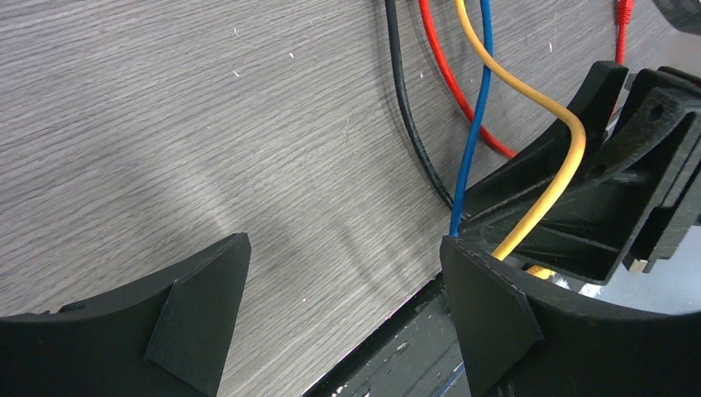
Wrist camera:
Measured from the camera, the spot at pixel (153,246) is 17.0 cm away.
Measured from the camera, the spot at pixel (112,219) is 16.2 cm away.
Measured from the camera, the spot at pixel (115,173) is 16.3 cm away.
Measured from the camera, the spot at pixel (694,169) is 15.9 cm away.
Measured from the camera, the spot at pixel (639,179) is 16.6 cm away.
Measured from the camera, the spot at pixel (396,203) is 23.8 cm away.
